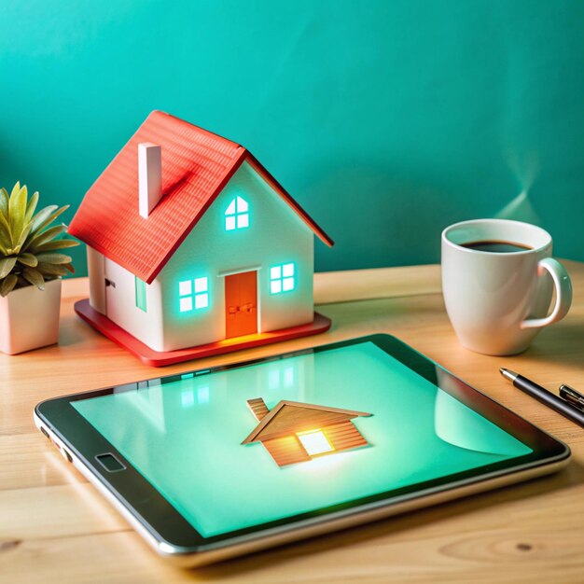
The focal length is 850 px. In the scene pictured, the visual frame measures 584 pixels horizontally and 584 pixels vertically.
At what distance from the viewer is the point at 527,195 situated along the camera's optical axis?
1290mm

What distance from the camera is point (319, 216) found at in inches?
48.3

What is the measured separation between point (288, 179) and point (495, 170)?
319mm

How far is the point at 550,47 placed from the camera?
1.23 meters

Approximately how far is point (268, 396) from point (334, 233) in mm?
463

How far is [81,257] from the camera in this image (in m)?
1.19

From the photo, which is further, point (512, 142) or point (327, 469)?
point (512, 142)

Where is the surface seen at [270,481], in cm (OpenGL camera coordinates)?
(-2, -15, -69)

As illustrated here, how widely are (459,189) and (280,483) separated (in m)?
0.70

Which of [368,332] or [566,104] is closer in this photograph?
[368,332]

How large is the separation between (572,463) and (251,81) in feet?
2.16

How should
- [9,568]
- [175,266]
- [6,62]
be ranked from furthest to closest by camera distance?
[6,62]
[175,266]
[9,568]

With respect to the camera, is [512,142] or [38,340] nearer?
[38,340]

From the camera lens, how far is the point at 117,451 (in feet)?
2.38

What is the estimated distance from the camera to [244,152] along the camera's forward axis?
874mm

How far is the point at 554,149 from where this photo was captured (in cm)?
128

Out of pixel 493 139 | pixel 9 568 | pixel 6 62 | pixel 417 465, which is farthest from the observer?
pixel 493 139

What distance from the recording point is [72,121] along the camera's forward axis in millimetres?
1095

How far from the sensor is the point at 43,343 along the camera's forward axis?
954 mm

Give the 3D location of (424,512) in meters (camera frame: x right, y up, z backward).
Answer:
(0.10, -0.18, -0.67)

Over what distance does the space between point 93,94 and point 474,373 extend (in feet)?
1.94

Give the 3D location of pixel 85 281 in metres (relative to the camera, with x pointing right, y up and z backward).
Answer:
(-0.28, 0.01, -1.14)

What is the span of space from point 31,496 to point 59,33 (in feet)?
2.01
